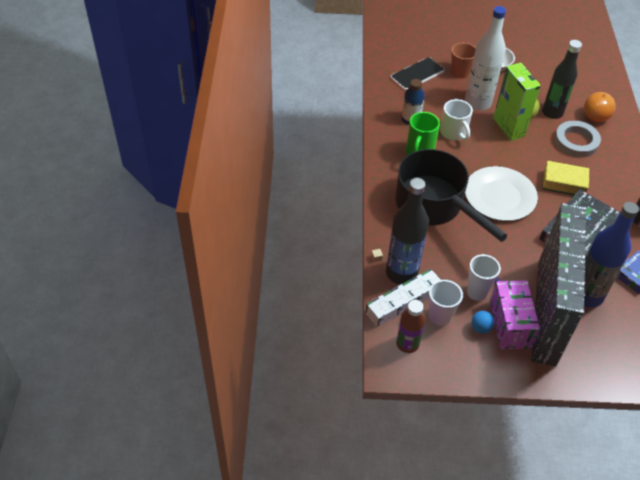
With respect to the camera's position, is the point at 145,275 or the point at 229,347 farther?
the point at 145,275

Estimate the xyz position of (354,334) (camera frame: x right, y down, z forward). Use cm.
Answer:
(11.7, 32.1, 273.2)

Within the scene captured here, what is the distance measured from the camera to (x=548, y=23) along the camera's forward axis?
2.481m

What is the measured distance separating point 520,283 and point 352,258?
121.9 centimetres

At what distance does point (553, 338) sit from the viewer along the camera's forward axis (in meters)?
1.644

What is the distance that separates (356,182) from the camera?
124.91 inches

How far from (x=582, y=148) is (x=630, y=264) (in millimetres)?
383

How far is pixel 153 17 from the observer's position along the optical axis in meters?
2.364

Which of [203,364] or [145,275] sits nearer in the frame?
[203,364]

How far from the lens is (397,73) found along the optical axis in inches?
90.56

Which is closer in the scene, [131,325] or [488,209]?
[488,209]

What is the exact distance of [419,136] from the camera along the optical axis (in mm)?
2021

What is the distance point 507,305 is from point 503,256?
0.694 feet

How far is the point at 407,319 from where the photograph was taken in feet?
5.417

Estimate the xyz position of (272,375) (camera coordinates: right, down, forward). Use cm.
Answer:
(-15.5, 44.2, 262.5)

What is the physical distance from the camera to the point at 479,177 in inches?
80.63

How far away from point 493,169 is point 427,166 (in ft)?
0.581
